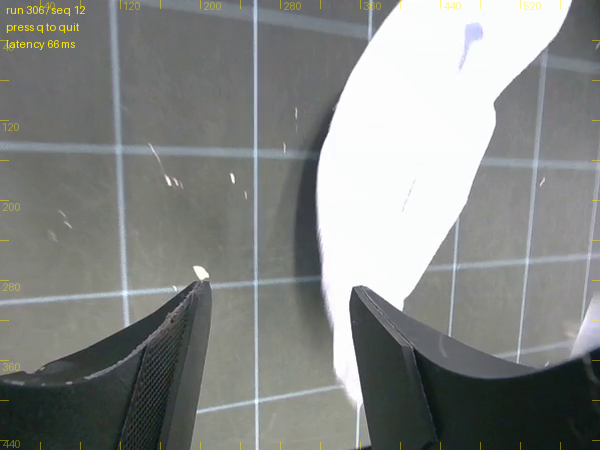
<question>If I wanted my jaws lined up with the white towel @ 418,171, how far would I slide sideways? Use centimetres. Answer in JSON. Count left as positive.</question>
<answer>{"left_cm": -12.8}</answer>
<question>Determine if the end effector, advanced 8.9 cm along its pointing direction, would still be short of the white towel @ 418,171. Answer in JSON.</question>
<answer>{"estimate": true}</answer>
